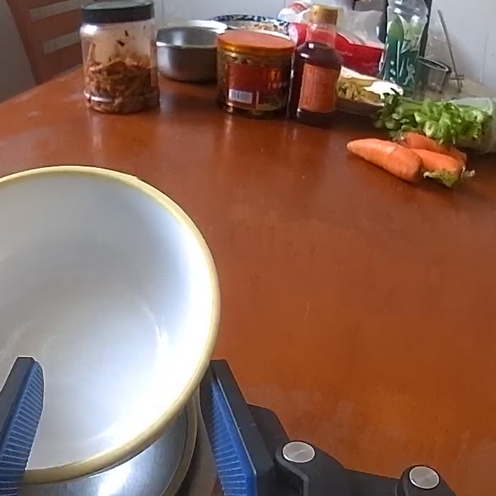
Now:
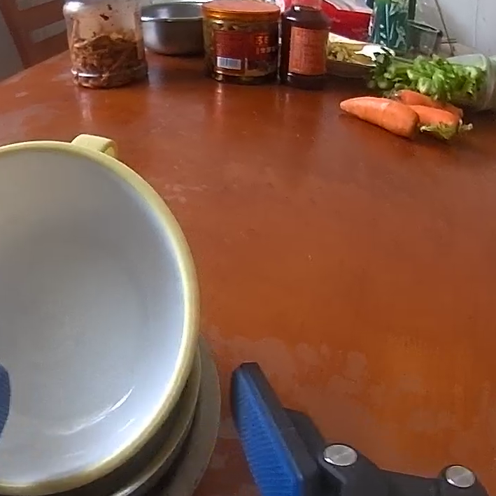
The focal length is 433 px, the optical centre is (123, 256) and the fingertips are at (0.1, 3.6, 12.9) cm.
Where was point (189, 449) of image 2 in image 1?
[189, 491]
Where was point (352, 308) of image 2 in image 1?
[346, 356]
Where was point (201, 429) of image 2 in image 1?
[202, 476]
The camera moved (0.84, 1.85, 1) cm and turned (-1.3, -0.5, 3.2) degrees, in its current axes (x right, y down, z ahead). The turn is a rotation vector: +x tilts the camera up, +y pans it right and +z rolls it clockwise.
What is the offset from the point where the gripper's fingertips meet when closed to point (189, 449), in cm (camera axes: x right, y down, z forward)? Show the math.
Same point in image 1: (189, 491)
Lens distortion: too large to triangulate
Depth by eye ≈ 13.5 cm
Right of the camera ≈ 2.2 cm
Down from the camera ≈ 6.5 cm
From the fingertips = (right, down, depth) − fingertips = (2.2, 6.5, 13.5) − (0.1, 3.6, 12.9) = (2.1, 2.9, 0.6) cm
If I closed now, would that point be between the fingertips? no
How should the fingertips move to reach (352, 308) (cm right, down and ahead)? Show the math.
Same point in image 1: (346, 356)
Lens distortion: too large to triangulate
Depth by eye ≈ 22.5 cm
Right of the camera ≈ 13.3 cm
Down from the camera ≈ 3.0 cm
From the fingertips = (right, down, depth) − fingertips = (13.3, 3.0, 22.5) − (0.1, 3.6, 12.9) = (13.2, -0.6, 9.6) cm
If I closed now, would that point be between the fingertips? no
